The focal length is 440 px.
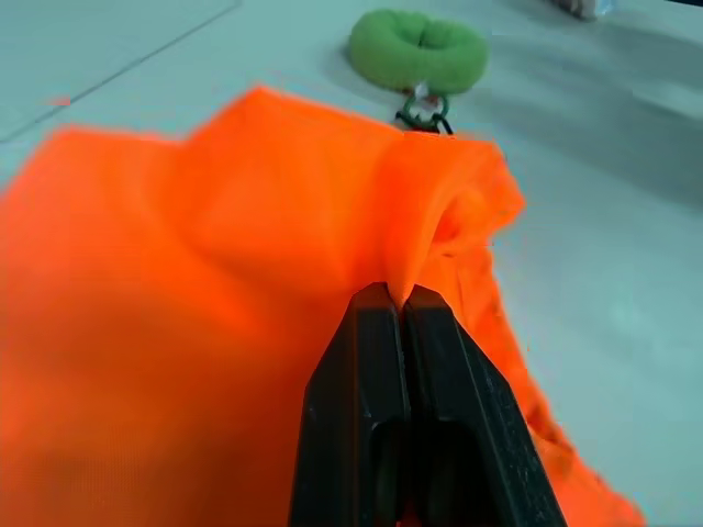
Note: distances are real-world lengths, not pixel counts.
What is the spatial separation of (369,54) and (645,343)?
18.6cm

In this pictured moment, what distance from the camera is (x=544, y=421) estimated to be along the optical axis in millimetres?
123

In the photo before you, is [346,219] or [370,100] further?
[370,100]

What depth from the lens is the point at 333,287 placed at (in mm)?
103

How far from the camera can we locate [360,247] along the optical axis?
105 mm

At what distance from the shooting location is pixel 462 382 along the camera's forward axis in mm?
63

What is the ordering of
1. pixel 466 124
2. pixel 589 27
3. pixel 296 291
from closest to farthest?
pixel 296 291 < pixel 466 124 < pixel 589 27

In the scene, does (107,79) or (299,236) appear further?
(107,79)

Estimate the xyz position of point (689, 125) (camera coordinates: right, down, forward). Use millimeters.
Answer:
(192, -77, 239)

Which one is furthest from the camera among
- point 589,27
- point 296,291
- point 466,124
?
point 589,27

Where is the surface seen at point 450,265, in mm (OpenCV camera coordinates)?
(28, 0, 118)

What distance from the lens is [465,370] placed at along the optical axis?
65mm

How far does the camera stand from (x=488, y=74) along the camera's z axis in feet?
0.826

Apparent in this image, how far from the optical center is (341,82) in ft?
0.771

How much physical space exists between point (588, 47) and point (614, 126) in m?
0.090

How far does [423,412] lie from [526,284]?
0.111 meters

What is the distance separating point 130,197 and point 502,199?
11.4cm

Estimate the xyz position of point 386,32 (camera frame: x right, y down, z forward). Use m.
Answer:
(0.020, -0.124, 0.231)

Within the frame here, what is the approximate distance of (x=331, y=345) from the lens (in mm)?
71

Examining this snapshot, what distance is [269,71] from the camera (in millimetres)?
237

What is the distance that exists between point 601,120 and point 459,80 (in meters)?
0.082

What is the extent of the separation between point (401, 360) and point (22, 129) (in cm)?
21.4

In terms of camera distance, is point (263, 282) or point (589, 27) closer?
point (263, 282)
